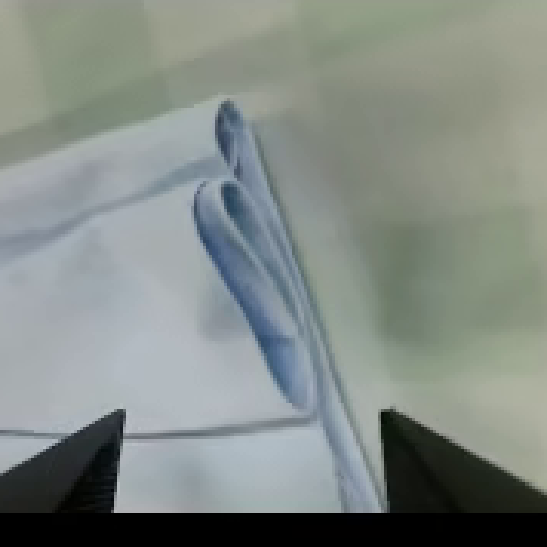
Can you tell how much farther the camera is from pixel 158,373 than from pixel 462,16, in mm? 69 mm
Need depth of pixel 354,124 from the camera. Use mm. 171 mm
How far would I have to move to get from pixel 354,124 to pixel 158,373 in a straight line, in mm? 102 mm
Range to pixel 477,447, in mm? 184 mm
Find the distance between pixel 167,99 and the camera. Use mm. 190 mm
Tell me the distance from the camera to pixel 351,56. Use mm. 167 mm
